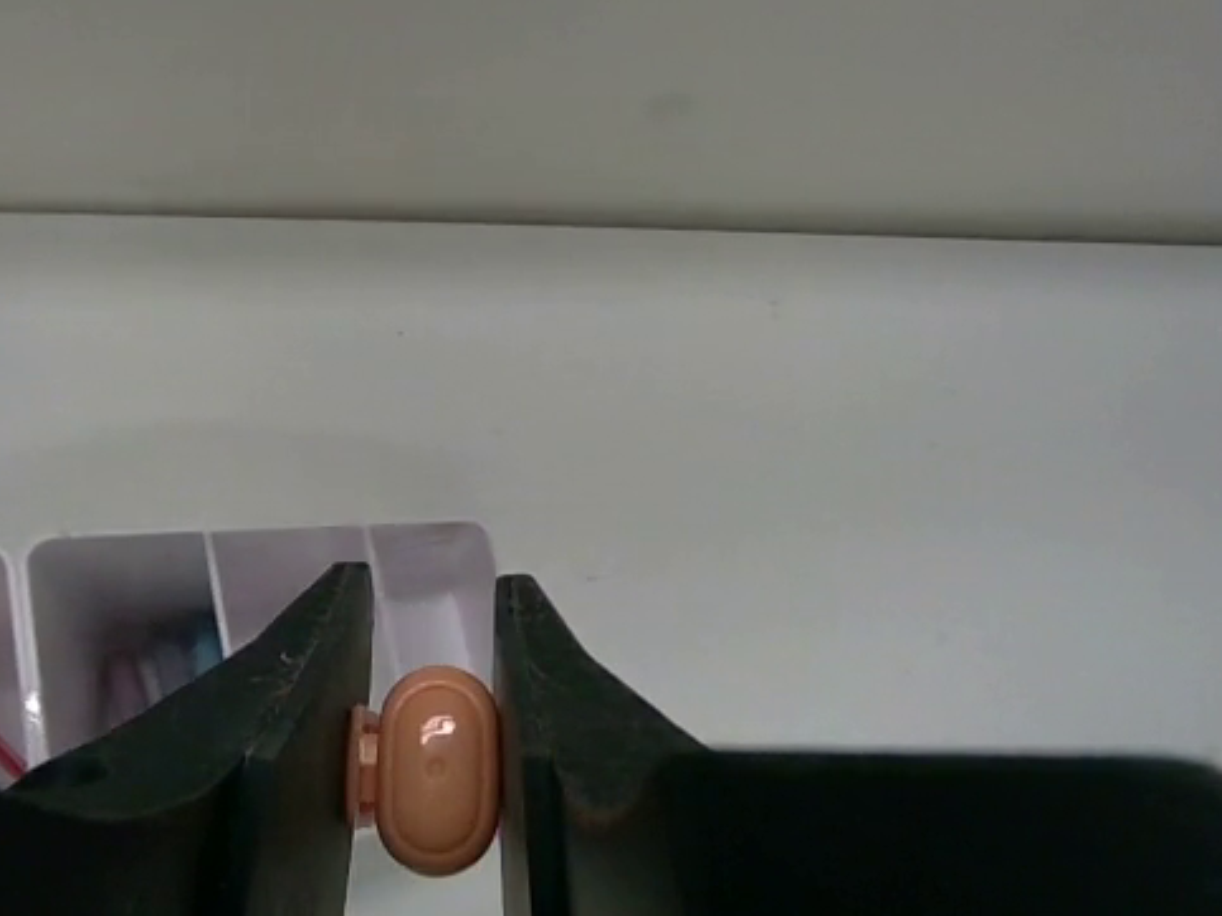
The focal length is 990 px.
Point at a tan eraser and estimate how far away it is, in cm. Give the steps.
Location: (421, 765)
Edge pixels: (423, 669), (423, 871)
Span in the image = 871 − 669 = 202 px
Actual span ≈ 2.2 cm
Depth = focal length × actual span ÷ span in the image = 990 × 2.2 ÷ 202 = 10.8 cm
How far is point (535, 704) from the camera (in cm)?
9.2
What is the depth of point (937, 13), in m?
0.380
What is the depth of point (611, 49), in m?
0.378
